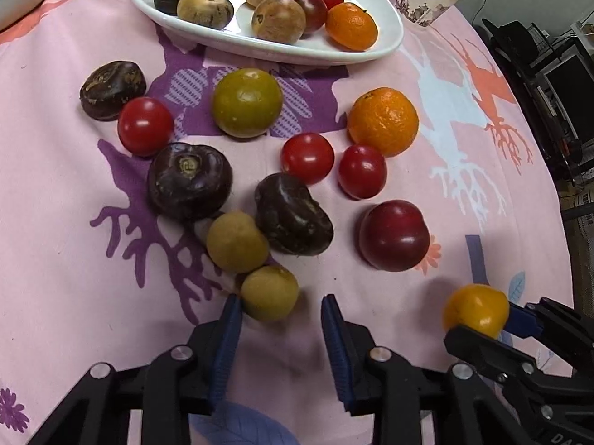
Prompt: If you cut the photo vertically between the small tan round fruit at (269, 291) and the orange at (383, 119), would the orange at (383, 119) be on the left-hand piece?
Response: No

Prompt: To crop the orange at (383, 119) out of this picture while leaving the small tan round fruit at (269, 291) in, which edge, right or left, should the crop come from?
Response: Right

